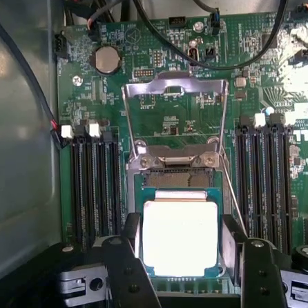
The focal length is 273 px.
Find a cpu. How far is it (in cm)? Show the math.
Pixel: (180, 241)
Edge pixels: (180, 199), (180, 276)
Size in pixels = 276 − 199 = 77 px
Real size ≈ 4.0 cm
Depth = focal length × real size ÷ size in pixels = 273 × 4.0 ÷ 77 = 14.2 cm
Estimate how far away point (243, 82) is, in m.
0.200
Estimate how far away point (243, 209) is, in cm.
19.7
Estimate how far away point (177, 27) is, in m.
0.204
